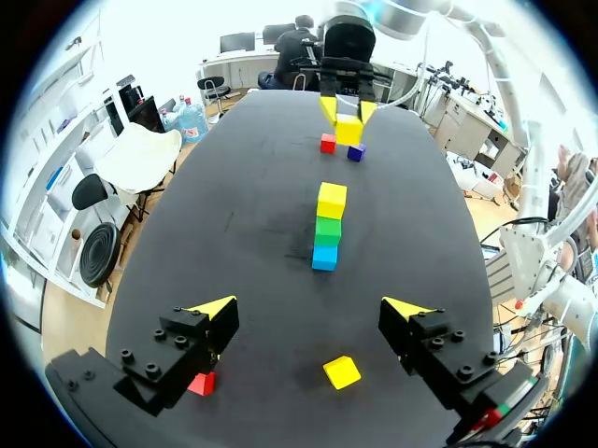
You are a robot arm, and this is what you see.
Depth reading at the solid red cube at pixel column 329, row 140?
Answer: 0.385 m from the camera.
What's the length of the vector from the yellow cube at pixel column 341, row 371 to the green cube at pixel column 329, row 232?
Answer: Straight line: 0.163 m.
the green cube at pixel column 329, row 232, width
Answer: Around 0.030 m across.
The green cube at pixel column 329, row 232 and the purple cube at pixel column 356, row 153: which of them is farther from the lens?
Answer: The purple cube, I'd say.
